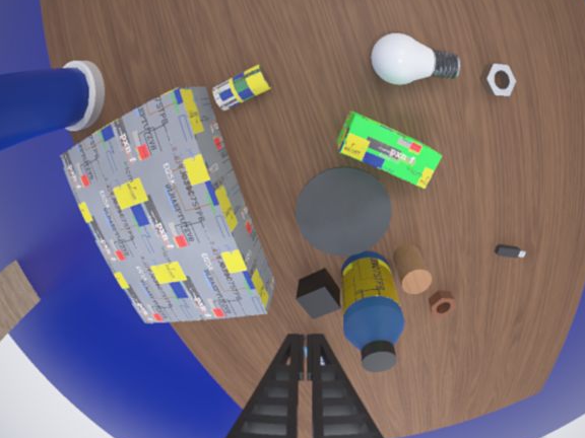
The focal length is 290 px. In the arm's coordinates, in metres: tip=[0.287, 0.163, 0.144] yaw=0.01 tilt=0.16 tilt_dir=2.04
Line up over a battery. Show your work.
Battery: pixel (242, 87)
Where the gripper would land: (321, 179)
Gap right in the picture: about -0.071 m
Gap up in the picture: about 0.094 m
Picture right, in the arm's axes = (cos(yaw), sin(yaw)) = (cos(0.01), sin(0.01)) = (1.000, 0.010)
Picture up, in the arm's axes = (-sin(yaw), cos(yaw)) = (-0.010, 1.000)
Move = gap right * picture right + gap up * picture up = -0.071 * (1.000, 0.010) + 0.094 * (-0.010, 1.000) = (-0.072, 0.093) m
Target = tip + move = (0.287, 0.163) + (-0.072, 0.093) = (0.215, 0.256) m
Distance to move = sqrt((-0.072)^2 + 0.093^2) = 0.118 m
Already lined up (within 0.02 m)? 0.118 >= 0.02, so no
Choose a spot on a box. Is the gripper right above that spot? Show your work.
Box: pixel (387, 149)
Where the gripper would land: (321, 179)
Gap right in the picture: about 0.053 m
Gap up in the picture: about 0.044 m
Picture right, in the arm's axes = (cos(yaw), sin(yaw)) = (cos(0.01), sin(0.01)) = (1.000, 0.010)
Picture up, in the arm's axes = (-sin(yaw), cos(yaw)) = (-0.010, 1.000)
Move = gap right * picture right + gap up * picture up = 0.053 * (1.000, 0.010) + 0.044 * (-0.010, 1.000) = (0.053, 0.045) m
Target = tip + move = (0.287, 0.163) + (0.053, 0.045) = (0.340, 0.208) m
Distance to move = sqrt(0.053^2 + 0.045^2) = 0.070 m
Lined up (within 0.02 m)? 0.070 >= 0.02, so no
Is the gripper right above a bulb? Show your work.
Bulb: pixel (411, 60)
Where the gripper would land: (321, 179)
Gap right in the picture: about 0.073 m
Gap up in the picture: about 0.119 m
Picture right, in the arm's axes = (cos(yaw), sin(yaw)) = (cos(0.01), sin(0.01)) = (1.000, 0.010)
Picture up, in the arm's axes = (-sin(yaw), cos(yaw)) = (-0.010, 1.000)
Move = gap right * picture right + gap up * picture up = 0.073 * (1.000, 0.010) + 0.119 * (-0.010, 1.000) = (0.072, 0.120) m
Target = tip + move = (0.287, 0.163) + (0.072, 0.120) = (0.359, 0.283) m
Distance to move = sqrt(0.072^2 + 0.120^2) = 0.140 m
Lined up (within 0.02 m)? 0.140 >= 0.02, so no
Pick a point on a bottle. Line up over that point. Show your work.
Bottle: pixel (371, 309)
Where the gripper would land: (321, 179)
Gap right in the picture: about 0.049 m
Gap up in the picture: about -0.086 m
Picture right, in the arm's axes = (cos(yaw), sin(yaw)) = (cos(0.01), sin(0.01)) = (1.000, 0.010)
Picture up, in the arm's axes = (-sin(yaw), cos(yaw)) = (-0.010, 1.000)
Move = gap right * picture right + gap up * picture up = 0.049 * (1.000, 0.010) + (-0.086) * (-0.010, 1.000) = (0.050, -0.086) m
Target = tip + move = (0.287, 0.163) + (0.050, -0.086) = (0.337, 0.077) m
Distance to move = sqrt(0.050^2 + (-0.086)^2) = 0.099 m
Already lined up (within 0.02 m)? 0.099 >= 0.02, so no
